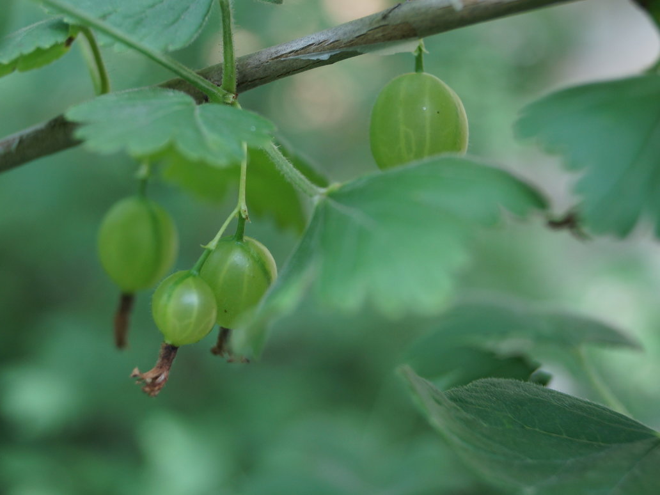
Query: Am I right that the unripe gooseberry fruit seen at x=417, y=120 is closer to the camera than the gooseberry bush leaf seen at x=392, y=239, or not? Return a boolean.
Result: false
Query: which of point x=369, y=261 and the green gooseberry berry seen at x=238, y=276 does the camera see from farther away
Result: Farther: the green gooseberry berry seen at x=238, y=276
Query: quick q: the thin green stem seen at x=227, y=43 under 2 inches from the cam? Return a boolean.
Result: false
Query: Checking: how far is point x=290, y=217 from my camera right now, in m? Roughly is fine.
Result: 0.19 metres or so.
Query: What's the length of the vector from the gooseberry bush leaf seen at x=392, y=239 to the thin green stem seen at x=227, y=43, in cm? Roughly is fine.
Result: The distance is about 4 centimetres.
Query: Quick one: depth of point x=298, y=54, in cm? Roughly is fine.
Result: Around 13 centimetres.
